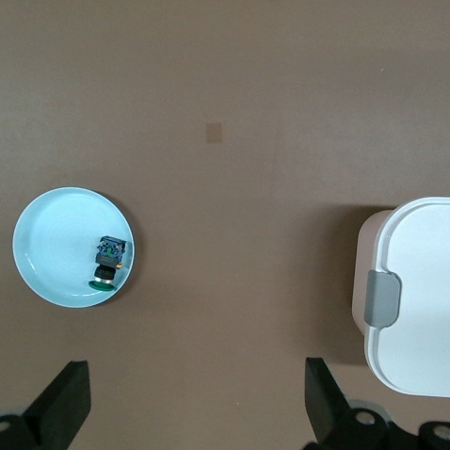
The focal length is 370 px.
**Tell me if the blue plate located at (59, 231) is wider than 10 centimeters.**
yes

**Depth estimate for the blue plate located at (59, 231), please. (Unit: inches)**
The camera is 22.1 inches from the blue plate located at (59, 231).

